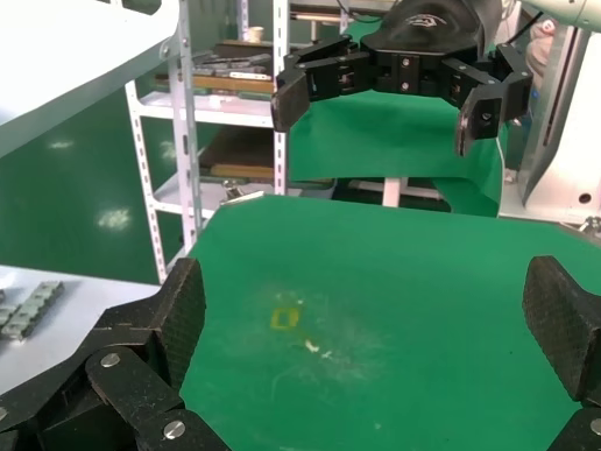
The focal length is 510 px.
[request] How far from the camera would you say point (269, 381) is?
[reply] 20.4 inches
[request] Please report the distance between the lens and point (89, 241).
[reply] 85.8 inches
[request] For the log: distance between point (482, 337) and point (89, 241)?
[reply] 76.7 inches
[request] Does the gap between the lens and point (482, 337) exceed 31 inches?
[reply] No
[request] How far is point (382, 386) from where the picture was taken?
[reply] 20.2 inches
